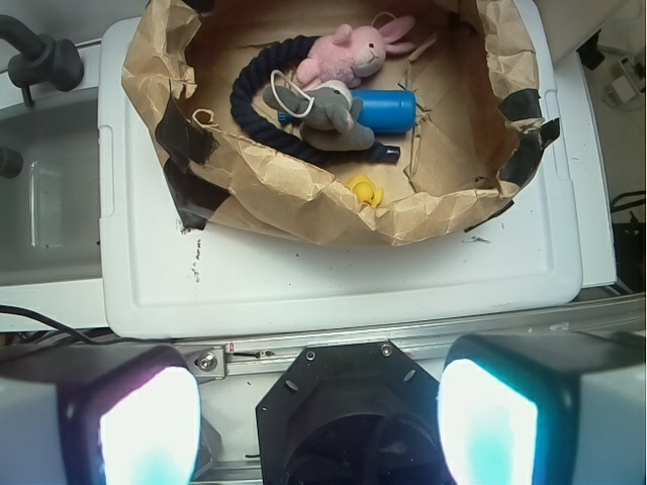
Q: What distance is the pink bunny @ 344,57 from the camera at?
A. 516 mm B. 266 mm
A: B
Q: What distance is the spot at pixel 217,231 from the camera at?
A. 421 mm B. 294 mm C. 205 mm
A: B
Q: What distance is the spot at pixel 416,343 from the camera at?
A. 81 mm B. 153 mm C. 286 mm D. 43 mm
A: C
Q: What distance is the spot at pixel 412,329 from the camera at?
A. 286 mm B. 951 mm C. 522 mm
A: A
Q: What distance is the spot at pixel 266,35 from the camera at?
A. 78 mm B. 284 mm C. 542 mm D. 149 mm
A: B
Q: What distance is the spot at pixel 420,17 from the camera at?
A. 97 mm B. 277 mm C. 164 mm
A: B
